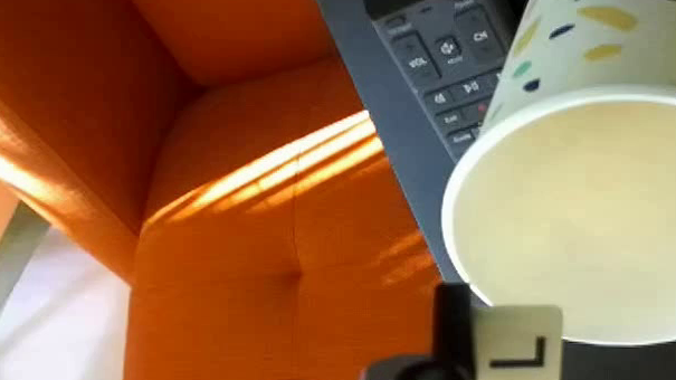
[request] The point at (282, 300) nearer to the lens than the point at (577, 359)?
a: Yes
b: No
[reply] b: No
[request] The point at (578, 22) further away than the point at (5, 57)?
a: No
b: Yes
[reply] a: No
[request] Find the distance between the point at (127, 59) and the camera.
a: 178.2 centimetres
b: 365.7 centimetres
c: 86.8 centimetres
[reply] c: 86.8 centimetres
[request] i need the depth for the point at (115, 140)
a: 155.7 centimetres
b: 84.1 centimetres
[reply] b: 84.1 centimetres
